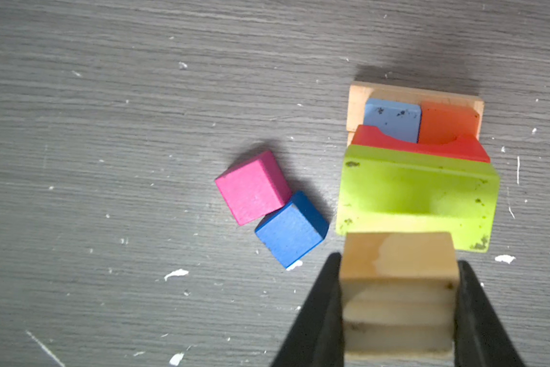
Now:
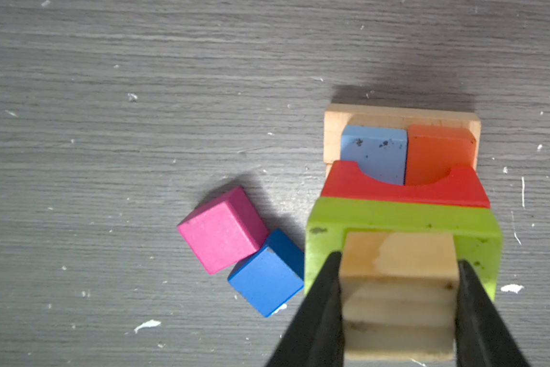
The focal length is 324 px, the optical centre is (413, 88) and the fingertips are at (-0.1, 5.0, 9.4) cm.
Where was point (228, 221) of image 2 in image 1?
[259, 177]
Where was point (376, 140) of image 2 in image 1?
[395, 110]
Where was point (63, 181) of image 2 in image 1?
[115, 137]
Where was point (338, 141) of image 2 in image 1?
[361, 110]
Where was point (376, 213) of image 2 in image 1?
[396, 158]
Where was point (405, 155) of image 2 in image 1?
[418, 124]
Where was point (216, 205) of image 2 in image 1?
[249, 163]
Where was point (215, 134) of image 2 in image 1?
[251, 103]
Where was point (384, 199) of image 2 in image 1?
[402, 150]
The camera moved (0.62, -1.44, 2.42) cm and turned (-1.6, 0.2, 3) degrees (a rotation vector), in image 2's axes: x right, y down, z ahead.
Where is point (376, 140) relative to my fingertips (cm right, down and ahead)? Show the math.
Match in image 1: (395, 110)
Lens distortion: small
With the camera's turn undone = (395, 110) rotated by (1.6, -0.2, -3) degrees = (395, 102)
Shift in y = 102 - 140 = -38 px
Pixels from centre = 102 - 88 = 14 px
Depth = (focal length × move down - pixels from centre × move ahead) / shift = (324 × (-1.44) - 14 × 2.42) / (-38) = (-466.56 - 33.88) / (-38) = -500.44 / (-38) = 13.2 cm
Right of the camera = (x - centre x) × depth / focal length = (376 - 413) × 13.2 / 324 = -1.5 cm
Down from the camera = (y - centre y) × depth / focal length = (140 - 88) × 13.2 / 324 = 2.1 cm
Offset = (right, down, depth) - fingertips = (-1.5, 2.1, 13.2) - (-0.1, 5.0, 9.4) = (-1.4, -2.9, 3.8) cm
Between the fingers? no
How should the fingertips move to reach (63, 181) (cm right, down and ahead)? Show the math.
Match in image 1: (115, 137)
Lens distortion: small
With the camera's turn undone = (115, 137) rotated by (1.6, -0.2, -3) degrees = (117, 143)
Shift in x = 117 - 63 = 54 px
Pixels from centre = 117 - 413 = -296 px
Depth = (focal length × move right - pixels from centre × move ahead) / shift = (324 × 0.62 - (-296) × 2.42) / 54 = (200.88 - (-716.32)) / 54 = 917.2 / 54 = 17.0 cm
Right of the camera ≈ -18.4 cm
Down from the camera ≈ 4.6 cm
Offset = (right, down, depth) - fingertips = (-18.4, 4.6, 17.0) - (-0.1, 5.0, 9.4) = (-18.3, -0.4, 7.6) cm
Between the fingers? no
